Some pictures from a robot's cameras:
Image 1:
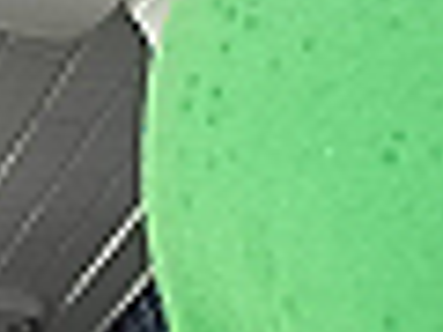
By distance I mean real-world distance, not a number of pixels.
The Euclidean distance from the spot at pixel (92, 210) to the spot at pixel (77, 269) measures 5.6 inches.
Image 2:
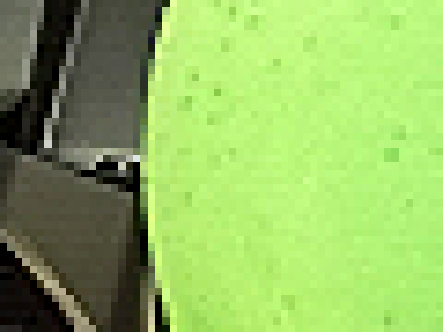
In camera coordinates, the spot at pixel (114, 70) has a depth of 19.6 inches.
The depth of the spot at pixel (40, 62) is 20.0 inches.
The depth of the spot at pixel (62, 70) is 20.3 inches.
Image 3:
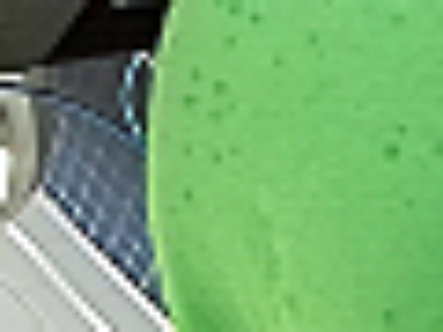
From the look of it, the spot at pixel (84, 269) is 51.8 inches from the camera.
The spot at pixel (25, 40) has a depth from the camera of 9.1 inches.
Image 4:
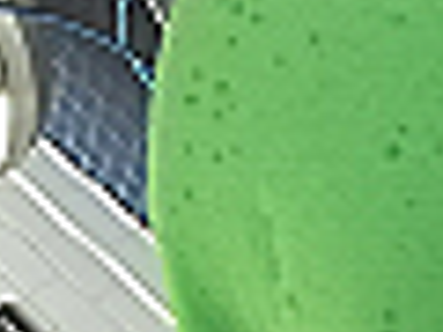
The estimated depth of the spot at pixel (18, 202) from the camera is 51.7 inches.
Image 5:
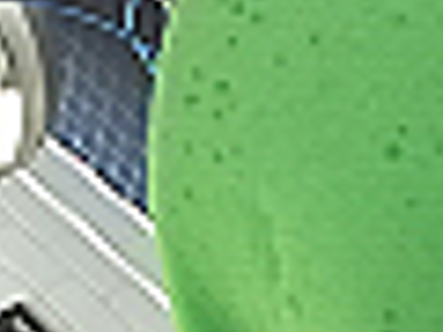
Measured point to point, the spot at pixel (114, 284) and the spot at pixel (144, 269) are 2.4 inches apart.
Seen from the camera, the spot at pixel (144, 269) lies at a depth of 48.8 inches.
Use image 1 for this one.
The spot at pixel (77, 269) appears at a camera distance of 42.0 inches.
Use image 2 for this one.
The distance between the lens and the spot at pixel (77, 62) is 20.2 inches.
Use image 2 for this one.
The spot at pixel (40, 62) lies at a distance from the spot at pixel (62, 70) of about 0.7 inches.
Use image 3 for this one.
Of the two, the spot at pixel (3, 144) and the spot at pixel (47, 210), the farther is the spot at pixel (47, 210).
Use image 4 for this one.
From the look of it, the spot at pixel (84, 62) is 47.5 inches from the camera.
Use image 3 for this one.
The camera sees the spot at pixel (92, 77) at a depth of 43.4 inches.
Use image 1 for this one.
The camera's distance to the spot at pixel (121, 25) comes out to 30.2 inches.
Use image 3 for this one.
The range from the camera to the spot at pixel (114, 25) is 10.4 inches.
